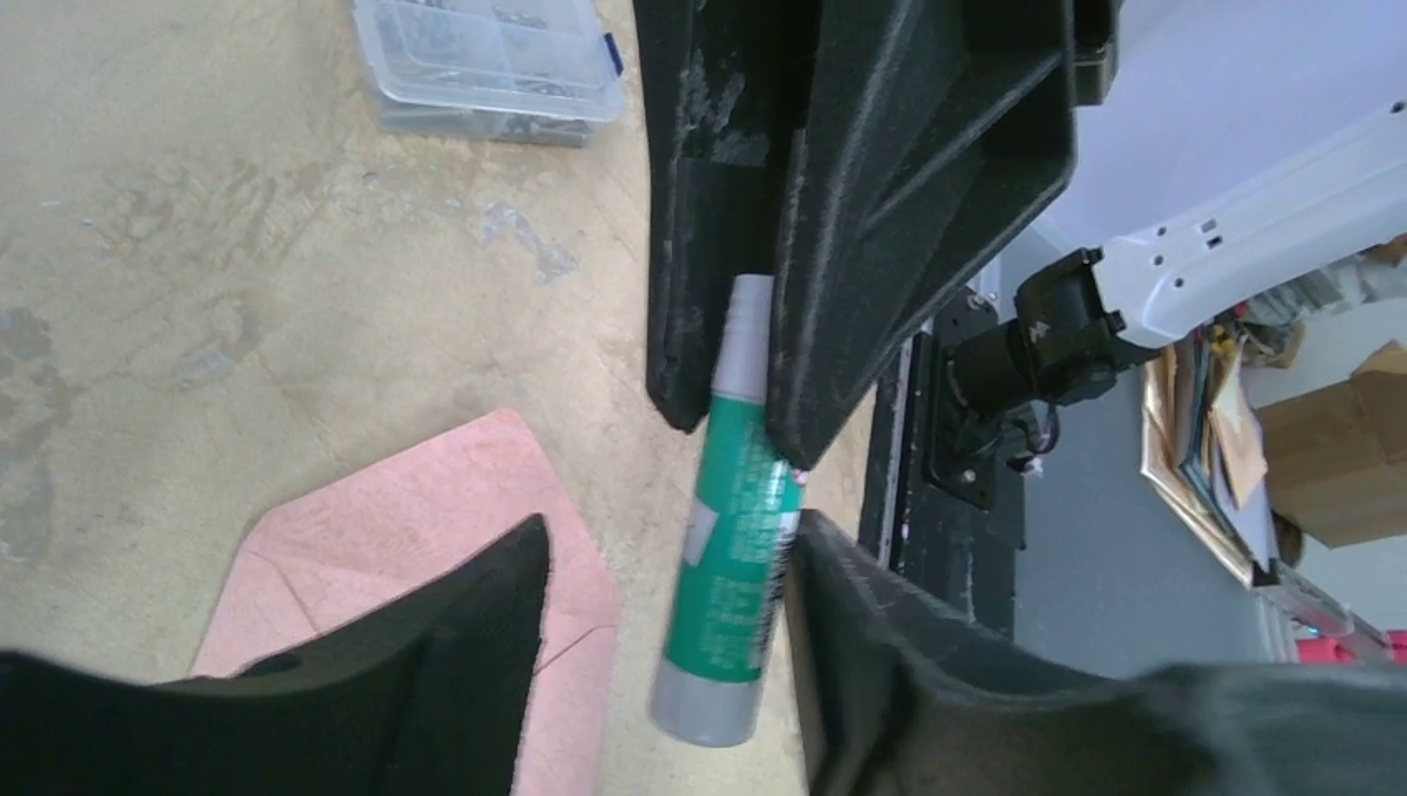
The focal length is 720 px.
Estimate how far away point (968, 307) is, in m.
0.609
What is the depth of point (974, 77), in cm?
11.2
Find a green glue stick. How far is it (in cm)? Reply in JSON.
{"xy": [705, 700], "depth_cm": 11.9}
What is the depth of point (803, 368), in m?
0.105
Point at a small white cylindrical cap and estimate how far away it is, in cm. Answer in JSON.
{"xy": [740, 372], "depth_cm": 11.7}
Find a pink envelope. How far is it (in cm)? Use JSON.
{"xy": [349, 546], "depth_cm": 29.1}
